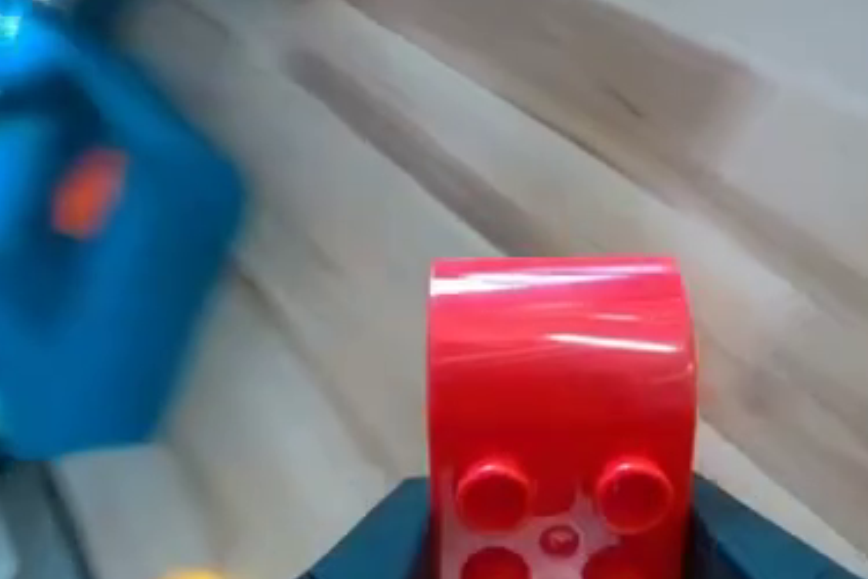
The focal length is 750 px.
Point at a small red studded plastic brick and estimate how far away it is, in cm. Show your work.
Location: (558, 332)
Endpoints: (431, 450), (690, 450)
Size in the image = 690 − 431 = 259 px
Actual size ≈ 3.0 cm
Depth = focal length × actual size ÷ size in the image = 750 × 3.0 ÷ 259 = 8.7 cm
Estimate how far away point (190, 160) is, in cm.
34.8
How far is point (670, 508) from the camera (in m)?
0.085
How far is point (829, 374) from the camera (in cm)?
19.1
